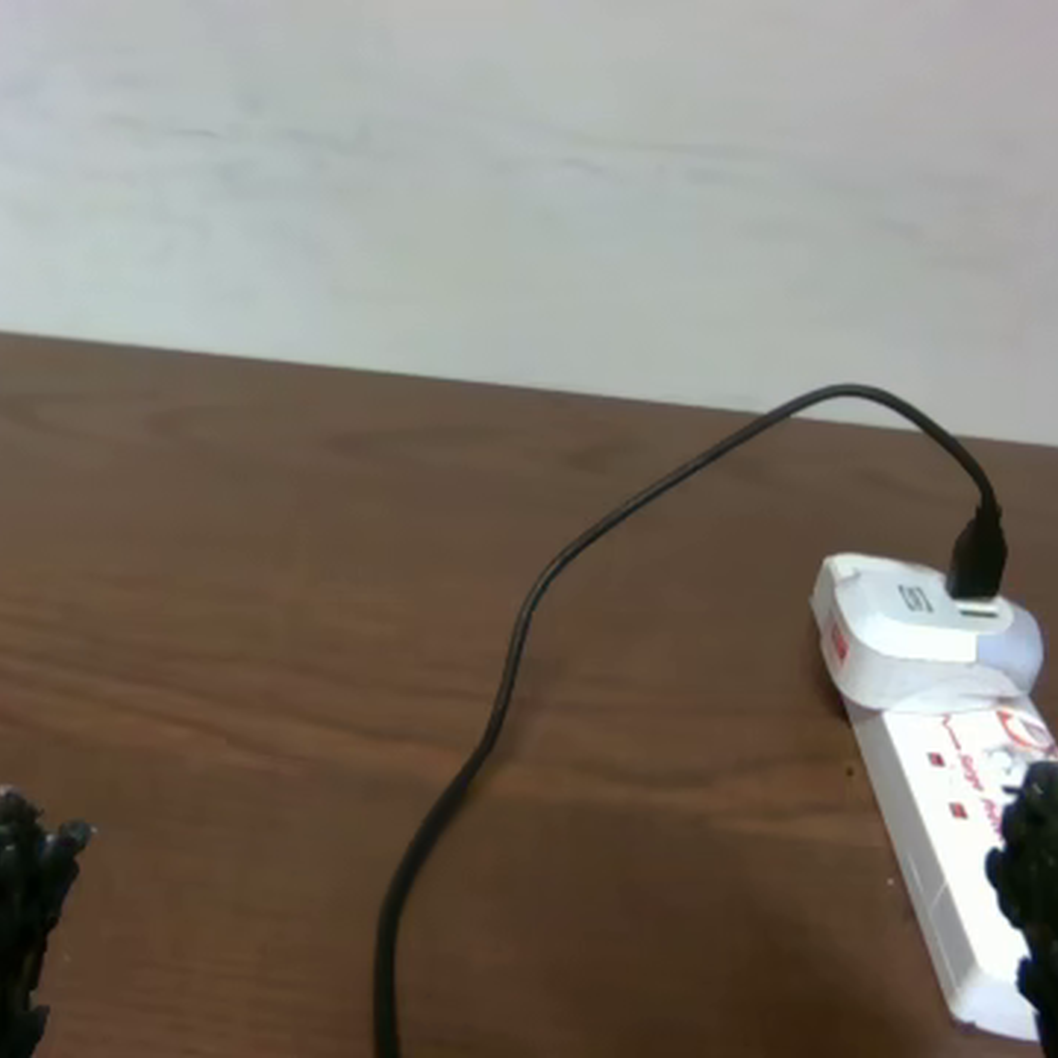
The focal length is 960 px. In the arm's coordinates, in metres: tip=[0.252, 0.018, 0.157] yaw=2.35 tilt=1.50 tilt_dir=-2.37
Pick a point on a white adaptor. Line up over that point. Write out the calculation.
White adaptor: at (936, 656)
Going straight down, the gripper lands: below the image
Offset right in the image ~ 0.155 m
Offset up in the image ~ 0.195 m
Image right, in the arm's axes = (cos(yaw), sin(yaw)) = (cos(2.35), sin(2.35)) = (-0.703, 0.711)
Image up, in the arm's axes = (-sin(yaw), cos(yaw)) = (-0.711, -0.703)
Move = offset right * image right + offset up * image up = 0.155 * (-0.703, 0.711) + 0.195 * (-0.711, -0.703) = (-0.248, -0.027) m
Goal = tip + move = (0.252, 0.018) + (-0.248, -0.027) = (0.004, -0.009) m
Distance to move = sqrt((-0.248)**2 + (-0.027)**2) = 0.249 m
Already lined up (within 0.02 m)? 0.249 >= 0.02, so no
